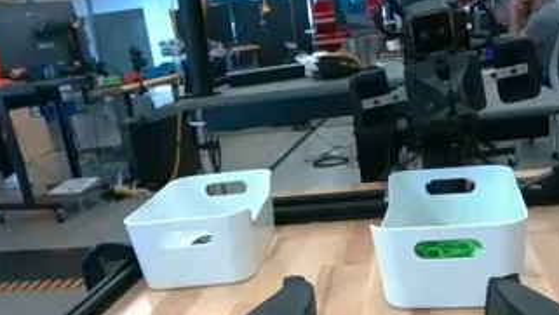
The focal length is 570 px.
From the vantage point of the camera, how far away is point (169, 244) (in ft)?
2.02

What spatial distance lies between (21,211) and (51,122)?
73.9 centimetres

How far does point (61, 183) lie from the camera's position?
167.32 inches

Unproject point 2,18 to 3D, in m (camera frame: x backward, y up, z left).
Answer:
(-3.772, 0.845, 1.683)

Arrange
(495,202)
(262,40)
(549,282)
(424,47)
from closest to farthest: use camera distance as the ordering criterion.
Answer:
(549,282) → (424,47) → (495,202) → (262,40)

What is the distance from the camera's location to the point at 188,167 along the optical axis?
373.1 cm

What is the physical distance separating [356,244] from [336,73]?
25.36 inches

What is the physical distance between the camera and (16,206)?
4054 millimetres

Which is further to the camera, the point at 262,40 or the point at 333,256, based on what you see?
the point at 262,40

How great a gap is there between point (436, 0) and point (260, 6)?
3.94m

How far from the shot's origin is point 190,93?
1203 mm

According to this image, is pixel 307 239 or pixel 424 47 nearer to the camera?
pixel 424 47

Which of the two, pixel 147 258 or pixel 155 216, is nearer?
pixel 147 258

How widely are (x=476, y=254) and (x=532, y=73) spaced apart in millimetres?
210

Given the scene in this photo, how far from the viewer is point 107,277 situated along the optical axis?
0.66 meters

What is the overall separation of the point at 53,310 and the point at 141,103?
1.98 meters

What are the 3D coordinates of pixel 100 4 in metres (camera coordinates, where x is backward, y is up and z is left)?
(-5.213, 1.310, 1.523)

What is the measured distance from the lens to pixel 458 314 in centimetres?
47.0

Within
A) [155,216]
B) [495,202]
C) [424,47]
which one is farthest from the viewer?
[155,216]

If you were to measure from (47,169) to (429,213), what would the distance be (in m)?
4.09

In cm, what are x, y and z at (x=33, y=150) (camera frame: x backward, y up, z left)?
(-422.6, 3.7, 171.0)

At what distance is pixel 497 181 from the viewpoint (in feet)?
2.02

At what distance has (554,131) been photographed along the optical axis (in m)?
1.07
